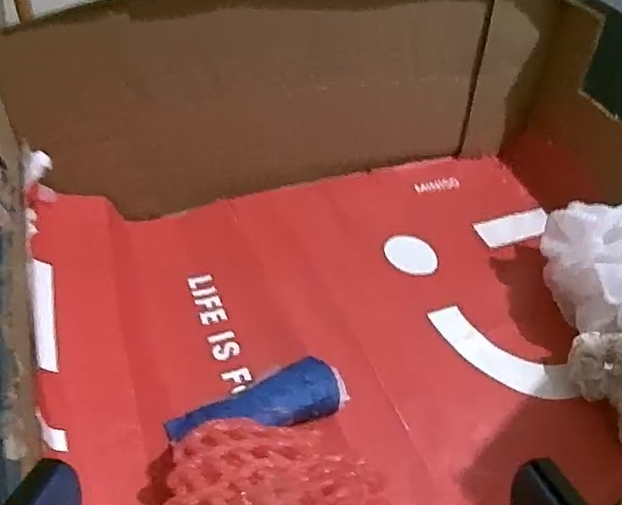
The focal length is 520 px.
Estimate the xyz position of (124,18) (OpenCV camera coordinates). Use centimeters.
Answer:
(-8.6, -11.3, 21.9)

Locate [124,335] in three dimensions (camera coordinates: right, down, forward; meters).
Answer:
(-0.086, 0.037, 0.227)

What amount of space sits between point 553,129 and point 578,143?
26 millimetres

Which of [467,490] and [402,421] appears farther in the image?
[402,421]

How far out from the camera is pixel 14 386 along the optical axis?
0.495 feet

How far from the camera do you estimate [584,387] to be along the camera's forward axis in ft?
0.762

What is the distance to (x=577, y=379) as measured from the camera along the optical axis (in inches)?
9.23

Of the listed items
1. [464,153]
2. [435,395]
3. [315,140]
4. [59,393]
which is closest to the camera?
[59,393]

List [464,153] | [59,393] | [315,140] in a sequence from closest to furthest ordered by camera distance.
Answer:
1. [59,393]
2. [315,140]
3. [464,153]

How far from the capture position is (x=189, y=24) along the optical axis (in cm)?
23.5

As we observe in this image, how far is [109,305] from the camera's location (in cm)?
23.2

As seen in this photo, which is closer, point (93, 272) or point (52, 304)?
point (52, 304)

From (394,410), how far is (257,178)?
16.5 cm

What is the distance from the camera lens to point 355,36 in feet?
0.901

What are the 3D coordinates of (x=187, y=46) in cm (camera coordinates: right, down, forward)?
(-6.0, -10.5, 24.2)

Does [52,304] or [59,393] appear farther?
[52,304]

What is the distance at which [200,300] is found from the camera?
0.266m

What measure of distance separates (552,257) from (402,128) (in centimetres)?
13.0

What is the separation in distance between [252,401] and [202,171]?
14.8 cm

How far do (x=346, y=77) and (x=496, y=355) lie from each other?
17.6 cm

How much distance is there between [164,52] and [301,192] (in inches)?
5.04

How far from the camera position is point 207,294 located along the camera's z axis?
269 mm

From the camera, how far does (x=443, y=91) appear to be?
1.067 ft
